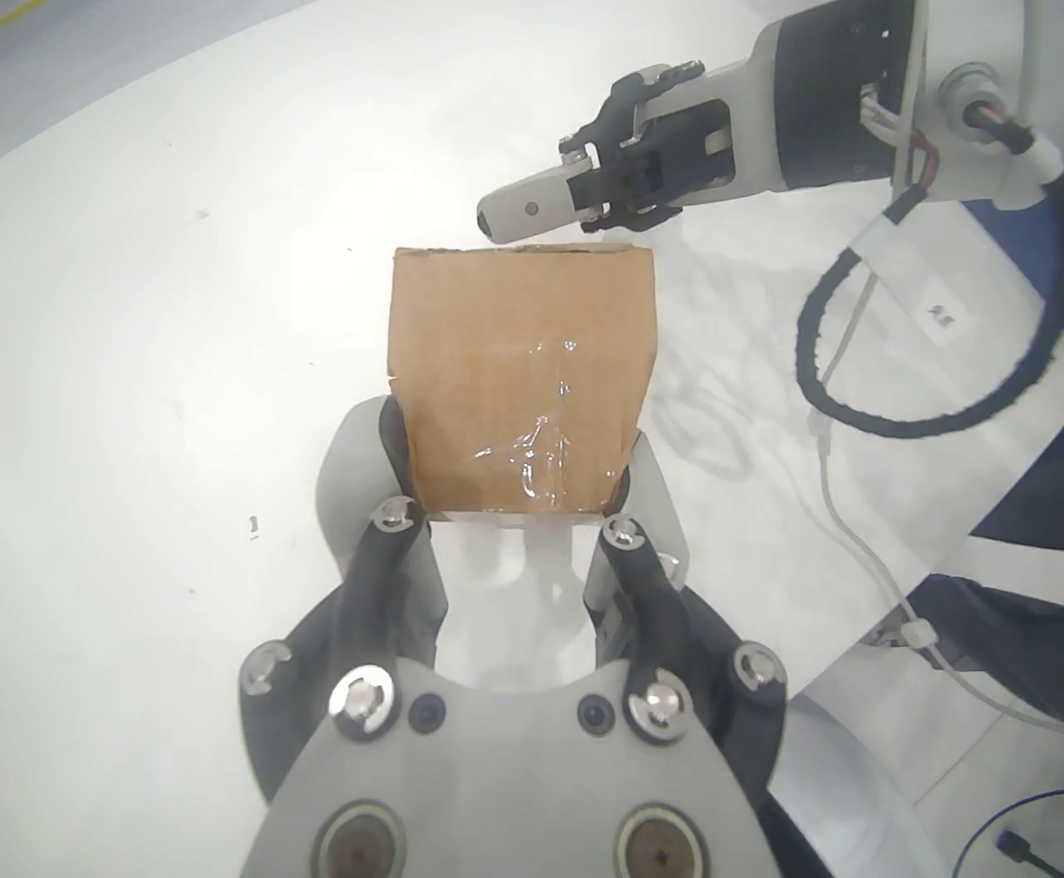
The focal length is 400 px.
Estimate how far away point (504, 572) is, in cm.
19.6
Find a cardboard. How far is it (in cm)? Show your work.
Location: (522, 355)
Opposite edges: (522, 247), (522, 512)
Size in the image = 512 - 247 = 265 px
Real size ≈ 7.7 cm
Depth = focal length × real size / size in the image = 400 × 7.7 / 265 = 11.6 cm
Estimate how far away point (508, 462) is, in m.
0.117
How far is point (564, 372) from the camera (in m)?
0.114
